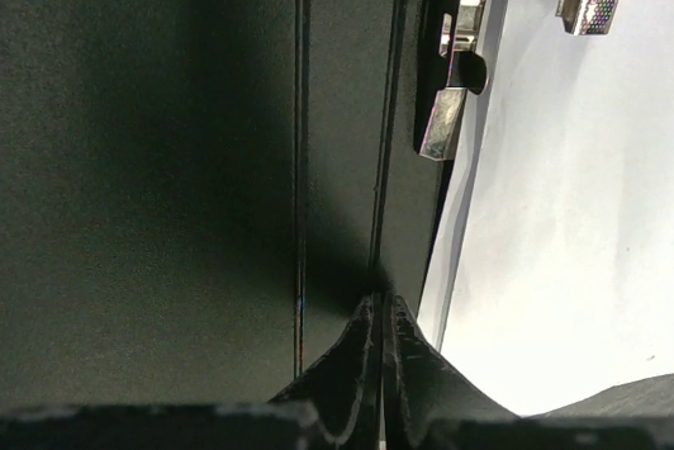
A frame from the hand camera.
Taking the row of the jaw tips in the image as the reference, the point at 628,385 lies below it.
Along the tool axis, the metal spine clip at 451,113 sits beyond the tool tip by 1.8 centimetres.
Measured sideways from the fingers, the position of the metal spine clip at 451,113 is 1.6 centimetres to the right.
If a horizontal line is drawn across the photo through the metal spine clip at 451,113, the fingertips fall below it.
